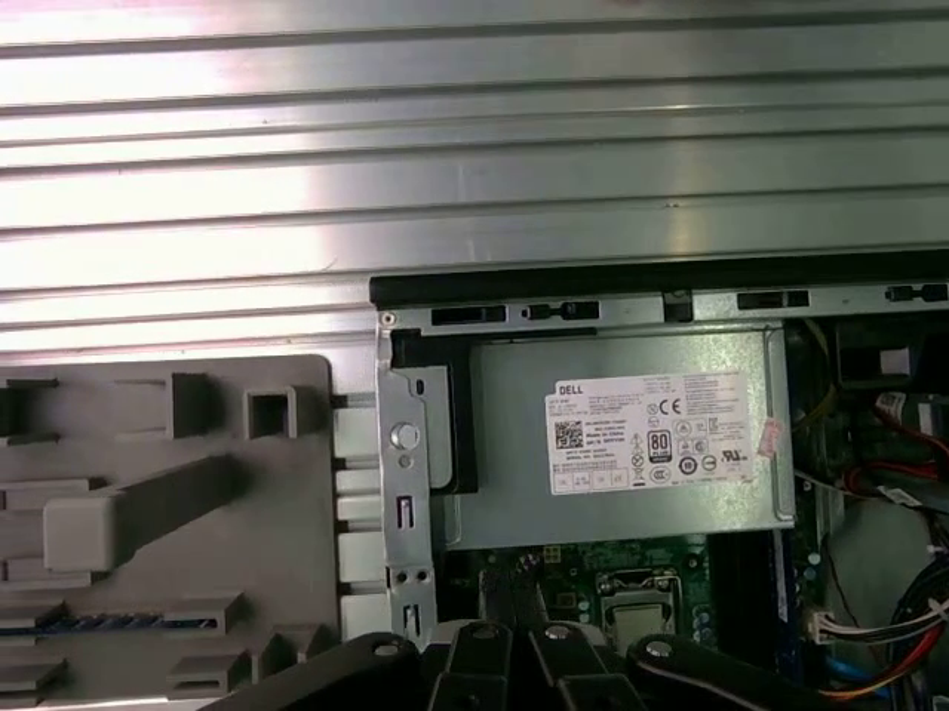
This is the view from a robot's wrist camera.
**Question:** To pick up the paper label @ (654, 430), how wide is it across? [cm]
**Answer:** 4.2 cm, roughly.

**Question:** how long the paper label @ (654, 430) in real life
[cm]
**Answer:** It comes to about 7.7 cm.

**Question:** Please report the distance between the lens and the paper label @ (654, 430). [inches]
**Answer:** Its depth is about 8.7 in.

